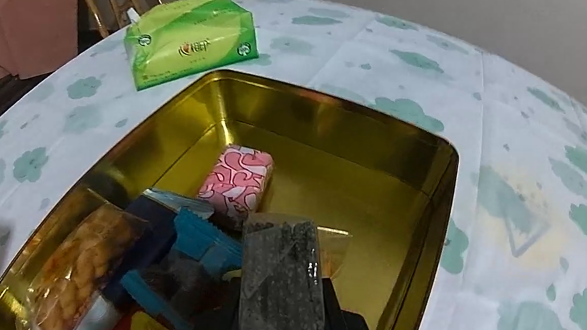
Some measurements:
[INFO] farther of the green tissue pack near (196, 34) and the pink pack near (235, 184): The green tissue pack
